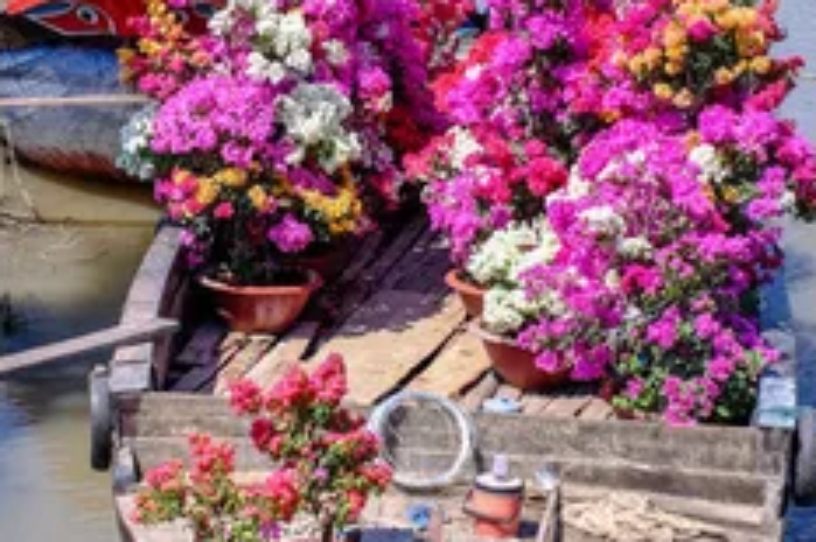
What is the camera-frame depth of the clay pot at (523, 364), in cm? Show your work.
Opposite edges: (481, 333), (557, 390)
True size across the view ≈ 40.3 cm
Size in pixels = √((557 − 481)² + (390 − 333)²) = 95 px
Focal length ≈ 1720 px
Distance = focal length × true size / size in pixels = 1720 × 40.3 / 95 = 729.6 cm
